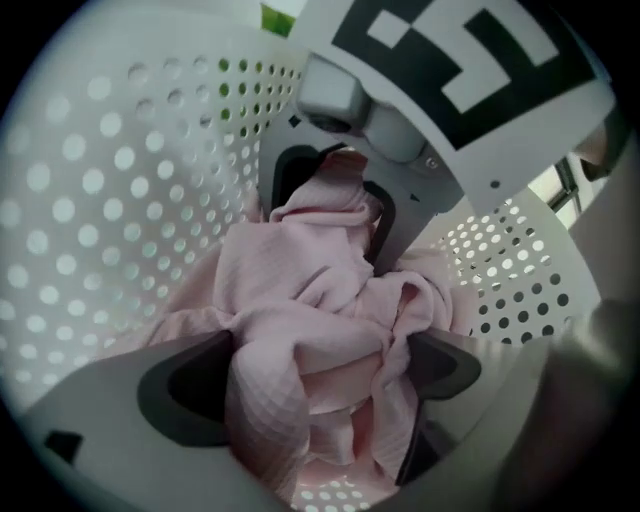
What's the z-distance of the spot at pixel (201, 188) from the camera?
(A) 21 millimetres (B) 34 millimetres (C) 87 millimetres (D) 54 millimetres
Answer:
(C) 87 millimetres
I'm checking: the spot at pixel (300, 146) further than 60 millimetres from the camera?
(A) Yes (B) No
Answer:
(A) Yes
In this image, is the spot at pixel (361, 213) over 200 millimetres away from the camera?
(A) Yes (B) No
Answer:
(B) No
